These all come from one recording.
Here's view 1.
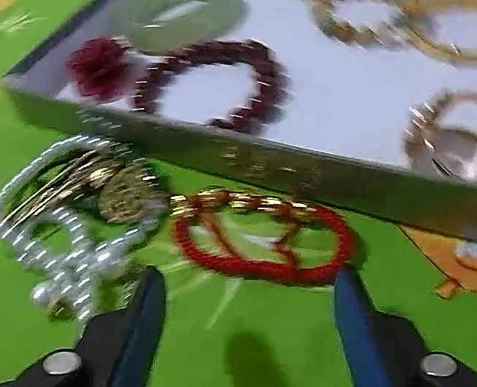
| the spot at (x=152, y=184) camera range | 18.9cm. |
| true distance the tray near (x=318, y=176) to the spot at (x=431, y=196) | 4.0cm. |
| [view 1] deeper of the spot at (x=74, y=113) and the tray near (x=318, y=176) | The spot at (x=74, y=113). |
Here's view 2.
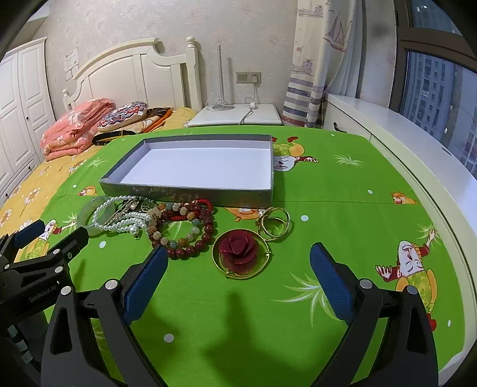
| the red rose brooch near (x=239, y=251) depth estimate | 17.3cm. |
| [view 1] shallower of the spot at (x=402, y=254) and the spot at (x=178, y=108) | The spot at (x=402, y=254). |
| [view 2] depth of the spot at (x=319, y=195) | 25.6cm. |
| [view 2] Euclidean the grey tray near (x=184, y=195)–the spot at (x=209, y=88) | 123.1cm. |
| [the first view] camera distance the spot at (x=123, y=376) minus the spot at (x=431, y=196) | -5.5cm. |
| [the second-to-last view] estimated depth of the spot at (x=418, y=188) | 13.4cm. |
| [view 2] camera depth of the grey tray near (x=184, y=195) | 24.2cm. |
